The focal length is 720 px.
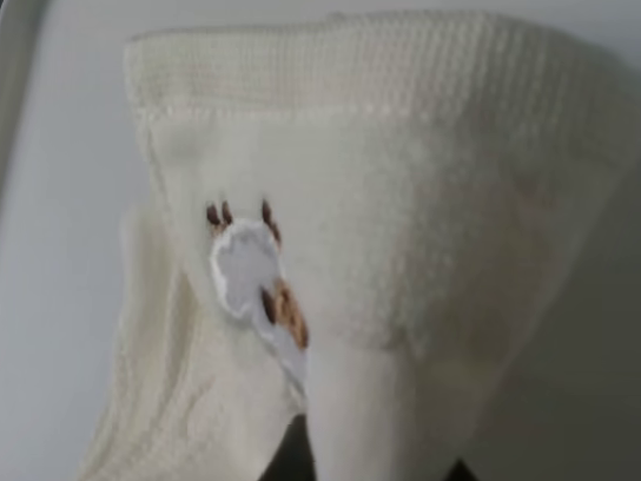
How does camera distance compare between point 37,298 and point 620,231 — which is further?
point 37,298

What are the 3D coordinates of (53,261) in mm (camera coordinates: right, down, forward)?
(-99, 8, 272)

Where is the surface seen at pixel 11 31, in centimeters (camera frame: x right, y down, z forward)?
(-12.7, -8.6, 30.3)

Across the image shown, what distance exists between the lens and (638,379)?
0.531 feet

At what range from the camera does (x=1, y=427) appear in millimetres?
275

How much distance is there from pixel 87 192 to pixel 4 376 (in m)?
0.078

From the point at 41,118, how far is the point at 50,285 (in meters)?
0.067

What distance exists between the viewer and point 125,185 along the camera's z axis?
0.843 feet

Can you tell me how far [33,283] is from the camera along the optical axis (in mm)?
276

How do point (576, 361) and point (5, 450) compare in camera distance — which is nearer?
point (576, 361)

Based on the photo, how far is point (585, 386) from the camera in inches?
6.61

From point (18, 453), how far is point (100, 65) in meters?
0.147

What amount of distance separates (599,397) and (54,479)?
18.9cm

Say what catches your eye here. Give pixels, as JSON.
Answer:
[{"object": "cream towel", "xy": [397, 208]}]

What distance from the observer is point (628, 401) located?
162mm

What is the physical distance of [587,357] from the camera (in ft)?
0.553

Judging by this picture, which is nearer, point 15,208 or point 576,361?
point 576,361

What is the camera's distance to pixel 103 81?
27.2 centimetres
